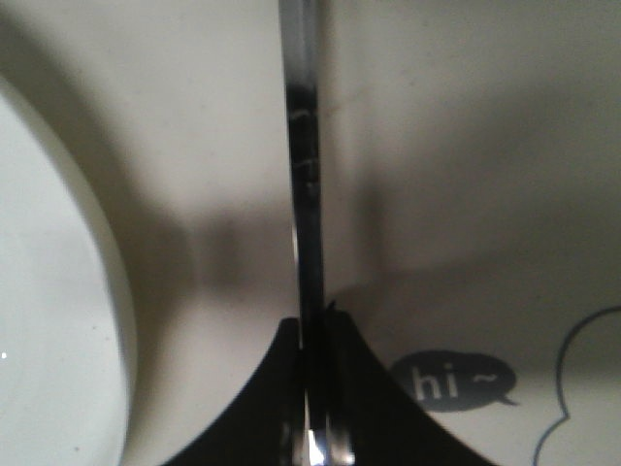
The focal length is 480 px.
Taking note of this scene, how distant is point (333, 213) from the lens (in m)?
0.119

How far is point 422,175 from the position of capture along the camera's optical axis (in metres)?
0.114

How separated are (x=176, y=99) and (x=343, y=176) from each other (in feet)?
0.147

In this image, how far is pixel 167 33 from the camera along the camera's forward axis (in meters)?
0.113

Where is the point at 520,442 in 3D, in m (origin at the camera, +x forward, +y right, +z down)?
(0.128, 0.056, 0.058)

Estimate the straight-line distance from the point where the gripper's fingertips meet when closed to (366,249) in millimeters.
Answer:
28

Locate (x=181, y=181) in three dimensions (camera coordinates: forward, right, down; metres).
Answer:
(0.122, -0.032, -0.010)

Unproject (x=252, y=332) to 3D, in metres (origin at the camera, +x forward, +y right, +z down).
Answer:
(0.131, -0.015, 0.030)

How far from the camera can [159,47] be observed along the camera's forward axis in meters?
0.114

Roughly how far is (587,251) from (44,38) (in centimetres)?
14.0

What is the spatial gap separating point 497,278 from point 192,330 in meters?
0.082

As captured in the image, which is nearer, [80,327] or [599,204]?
[599,204]

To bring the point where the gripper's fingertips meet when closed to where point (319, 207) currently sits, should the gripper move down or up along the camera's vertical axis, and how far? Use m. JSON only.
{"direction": "up", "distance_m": 0.036}

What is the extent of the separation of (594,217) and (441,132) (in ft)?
0.130

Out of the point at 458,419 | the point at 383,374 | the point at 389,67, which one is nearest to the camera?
the point at 383,374

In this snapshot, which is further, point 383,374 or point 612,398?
point 612,398

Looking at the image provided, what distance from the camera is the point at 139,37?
0.114 meters

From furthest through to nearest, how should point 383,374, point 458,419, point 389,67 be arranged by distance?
1. point 458,419
2. point 389,67
3. point 383,374

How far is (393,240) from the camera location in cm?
11.9

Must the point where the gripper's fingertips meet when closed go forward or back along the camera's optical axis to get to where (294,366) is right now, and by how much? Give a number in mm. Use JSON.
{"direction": "back", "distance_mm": 26}

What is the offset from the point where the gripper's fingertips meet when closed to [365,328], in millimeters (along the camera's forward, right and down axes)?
(9, 12, -4)

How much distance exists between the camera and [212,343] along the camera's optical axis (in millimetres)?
134

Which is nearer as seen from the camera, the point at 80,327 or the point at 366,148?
the point at 366,148

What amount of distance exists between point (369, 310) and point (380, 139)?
0.044 m

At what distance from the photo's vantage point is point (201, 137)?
11.8cm

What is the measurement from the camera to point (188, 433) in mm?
144

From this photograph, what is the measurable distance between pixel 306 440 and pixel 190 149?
0.238 ft
